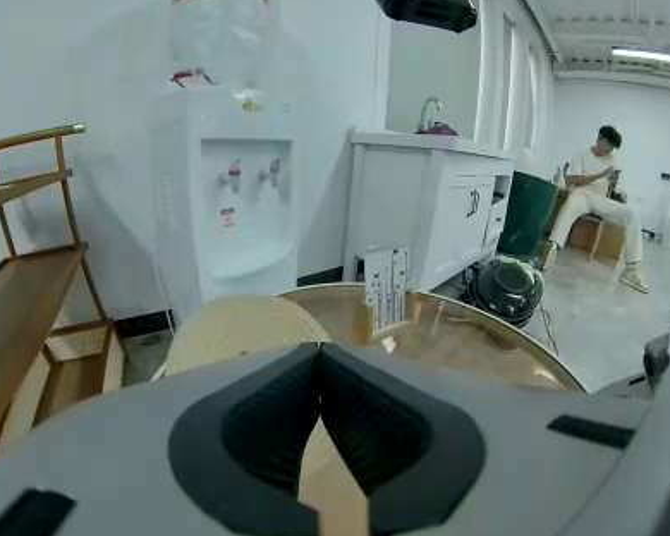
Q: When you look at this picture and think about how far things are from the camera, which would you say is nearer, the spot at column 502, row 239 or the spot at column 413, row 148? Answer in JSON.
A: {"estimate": "spot at column 413, row 148"}
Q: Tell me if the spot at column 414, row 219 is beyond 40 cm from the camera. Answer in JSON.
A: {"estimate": true}
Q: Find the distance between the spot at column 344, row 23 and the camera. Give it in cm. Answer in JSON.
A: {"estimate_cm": 84.0}
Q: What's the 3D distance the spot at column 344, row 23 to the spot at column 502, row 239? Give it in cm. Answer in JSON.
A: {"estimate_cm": 203.4}
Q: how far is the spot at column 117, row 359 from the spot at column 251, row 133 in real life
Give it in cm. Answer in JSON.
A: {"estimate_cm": 84.3}
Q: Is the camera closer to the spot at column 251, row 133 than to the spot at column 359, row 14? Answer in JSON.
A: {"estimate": true}
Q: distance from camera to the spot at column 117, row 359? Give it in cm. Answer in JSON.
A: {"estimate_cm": 69.4}
